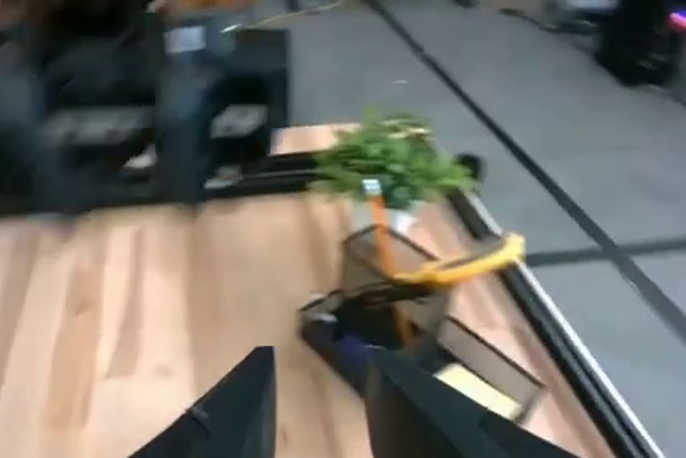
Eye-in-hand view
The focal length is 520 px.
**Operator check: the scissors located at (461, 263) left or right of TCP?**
right

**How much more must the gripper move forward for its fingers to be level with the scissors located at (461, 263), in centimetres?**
29.7 centimetres

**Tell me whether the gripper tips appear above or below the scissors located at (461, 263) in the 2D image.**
below

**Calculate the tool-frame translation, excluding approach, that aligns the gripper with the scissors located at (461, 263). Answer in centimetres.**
right by 13.2 centimetres, then down by 7.4 centimetres

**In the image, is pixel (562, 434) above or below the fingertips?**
below

